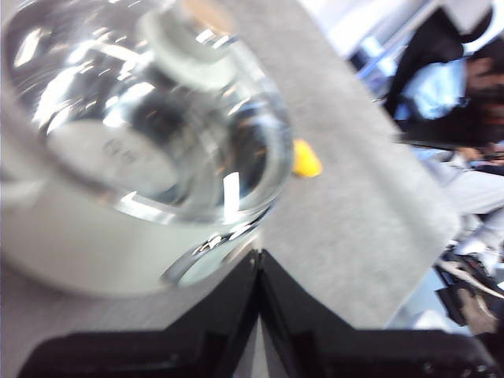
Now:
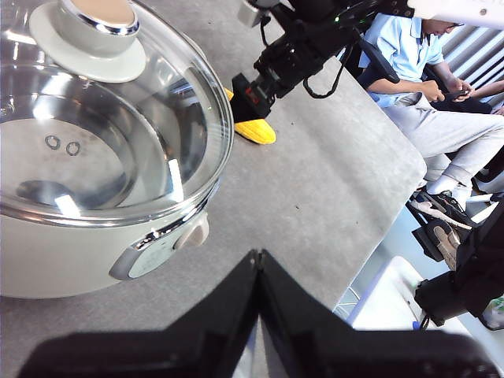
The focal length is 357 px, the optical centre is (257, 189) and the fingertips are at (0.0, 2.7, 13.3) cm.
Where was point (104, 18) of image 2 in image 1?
[214, 24]
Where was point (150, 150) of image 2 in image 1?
[203, 166]
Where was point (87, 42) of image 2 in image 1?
[189, 46]
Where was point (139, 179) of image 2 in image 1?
[192, 191]
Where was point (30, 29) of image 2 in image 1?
[140, 28]
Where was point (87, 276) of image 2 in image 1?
[136, 275]
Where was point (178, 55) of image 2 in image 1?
[256, 78]
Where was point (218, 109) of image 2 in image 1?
[282, 132]
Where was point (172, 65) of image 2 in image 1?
[248, 86]
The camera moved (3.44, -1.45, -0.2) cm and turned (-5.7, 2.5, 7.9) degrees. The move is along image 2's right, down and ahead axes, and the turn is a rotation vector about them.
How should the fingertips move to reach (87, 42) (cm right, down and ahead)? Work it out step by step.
Match in image 1: (189, 46)
Lens distortion: small
With the camera's turn undone = (189, 46) rotated by (5.7, -2.5, -7.9) degrees = (147, 14)
Parallax in x = 147 - 87 = 60 px
Pixels from centre = 147 - 257 = -110 px
Depth = (focal length * move right - pixels from centre * move ahead) / parallax = (357 * 3.44 - (-110) * (-0.2)) / 60 = (1228.08 - 22) / 60 = 1206.08 / 60 = 20.1 cm
Right of the camera = (x - centre x) * depth / focal length = (87 - 257) * 20.1 / 357 = -9.6 cm
Down from the camera = (y - centre y) * depth / focal length = (42 - 189) * 20.1 / 357 = -8.3 cm
From the fingertips = (right, down, depth) - fingertips = (-9.6, -8.3, 20.1) - (0.0, 2.7, 13.3) = (-9.6, -11.0, 6.8) cm
Would closing now pinch that exact spot? no
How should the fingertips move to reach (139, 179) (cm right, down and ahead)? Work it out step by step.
Match in image 1: (192, 191)
Lens distortion: small
With the camera's turn undone = (192, 191) rotated by (5.7, -2.5, -7.9) degrees = (174, 165)
Parallax in x = 174 - 139 = 35 px
Pixels from centre = 174 - 257 = -83 px
Depth = (focal length * move right - pixels from centre * move ahead) / parallax = (357 * 3.44 - (-83) * (-0.2)) / 35 = (1228.08 - 16.6) / 35 = 1211.48 / 35 = 34.6 cm
Right of the camera = (x - centre x) * depth / focal length = (139 - 257) * 34.6 / 357 = -11.4 cm
Down from the camera = (y - centre y) * depth / focal length = (179 - 189) * 34.6 / 357 = -1.0 cm
From the fingertips = (right, down, depth) - fingertips = (-11.4, -1.0, 34.6) - (0.0, 2.7, 13.3) = (-11.4, -3.7, 21.3) cm
Would closing now pinch that exact spot? no
